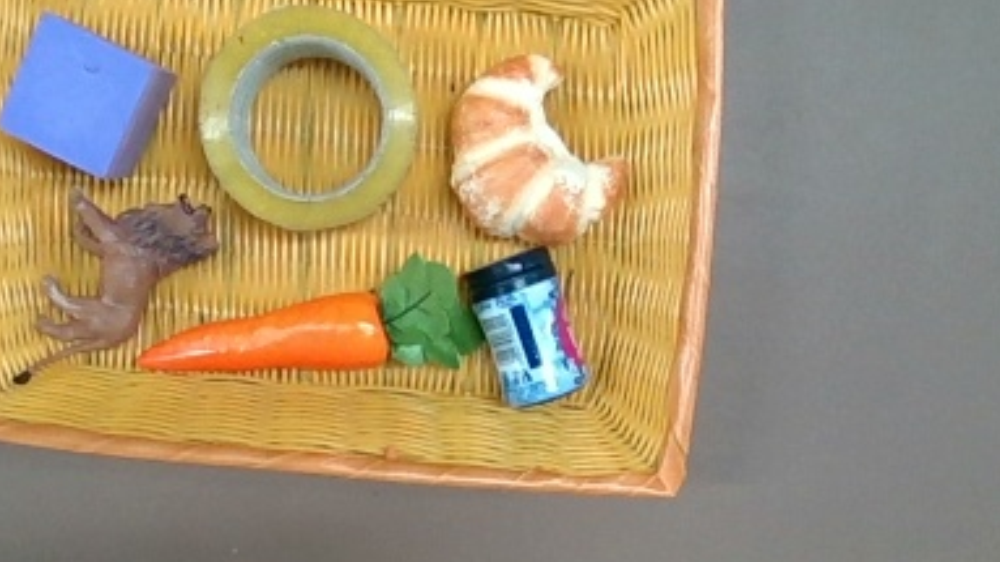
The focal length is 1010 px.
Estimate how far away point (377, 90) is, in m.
0.54
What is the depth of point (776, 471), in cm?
58.5
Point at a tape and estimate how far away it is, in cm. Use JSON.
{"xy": [293, 35], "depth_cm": 52.7}
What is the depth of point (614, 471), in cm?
53.4
